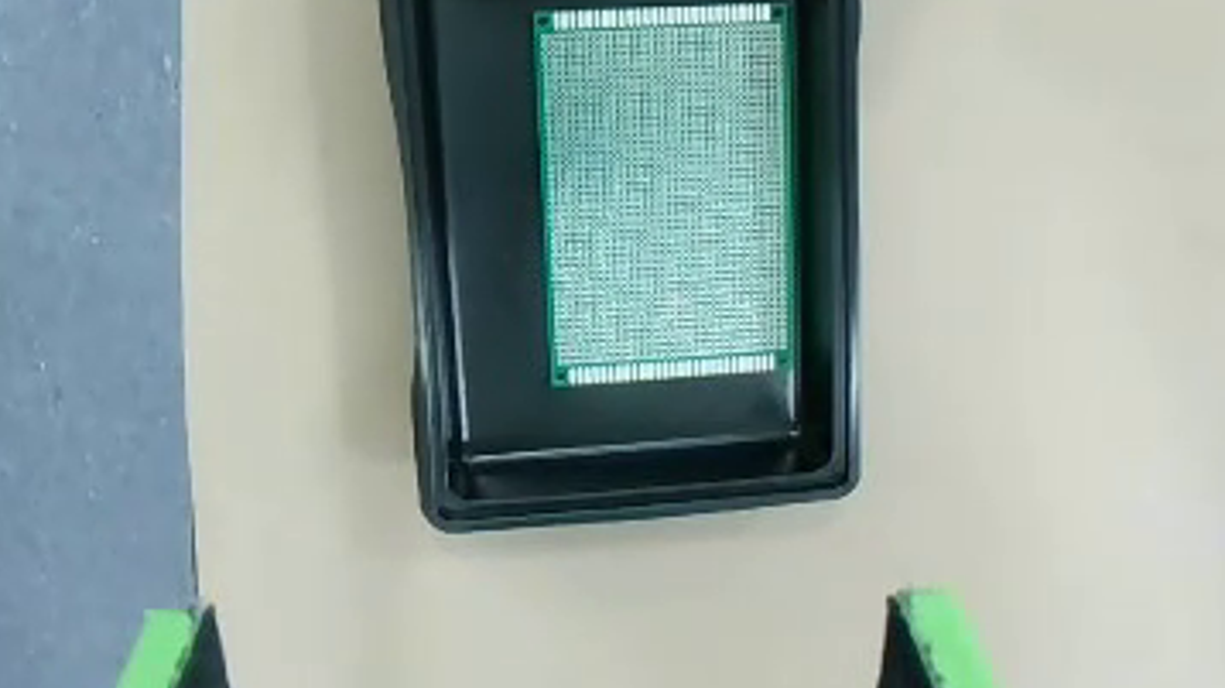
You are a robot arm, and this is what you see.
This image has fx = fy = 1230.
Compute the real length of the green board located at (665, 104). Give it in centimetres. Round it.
12
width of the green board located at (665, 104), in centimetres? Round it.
8
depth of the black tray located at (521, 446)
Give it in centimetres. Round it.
40
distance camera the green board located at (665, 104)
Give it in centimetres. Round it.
38
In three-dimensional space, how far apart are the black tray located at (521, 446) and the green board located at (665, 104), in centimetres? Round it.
12
